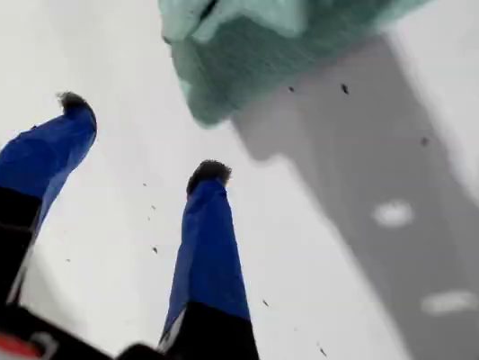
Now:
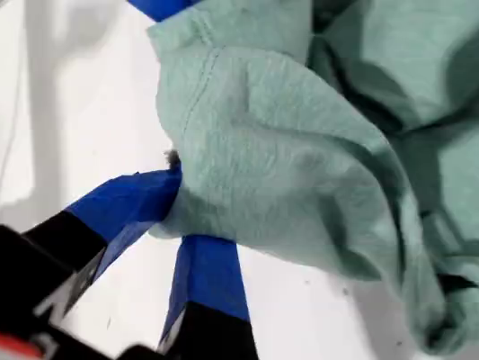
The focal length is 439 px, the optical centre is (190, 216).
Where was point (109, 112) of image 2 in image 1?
out of view
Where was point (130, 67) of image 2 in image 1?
out of view
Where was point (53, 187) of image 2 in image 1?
out of view
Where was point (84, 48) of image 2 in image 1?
out of view
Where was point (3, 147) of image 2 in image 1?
out of view
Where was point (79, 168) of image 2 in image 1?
out of view
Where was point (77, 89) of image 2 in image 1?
out of view
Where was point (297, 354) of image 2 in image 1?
[281, 194]
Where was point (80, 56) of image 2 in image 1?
out of view
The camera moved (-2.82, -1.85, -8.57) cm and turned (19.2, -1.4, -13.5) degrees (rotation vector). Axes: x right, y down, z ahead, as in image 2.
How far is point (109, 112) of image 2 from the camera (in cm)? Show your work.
In image 1: out of view, so can't triangulate
Estimated depth ≈ 42.1 cm
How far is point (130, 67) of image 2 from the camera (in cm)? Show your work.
In image 1: out of view, so can't triangulate
Estimated depth ≈ 40.1 cm
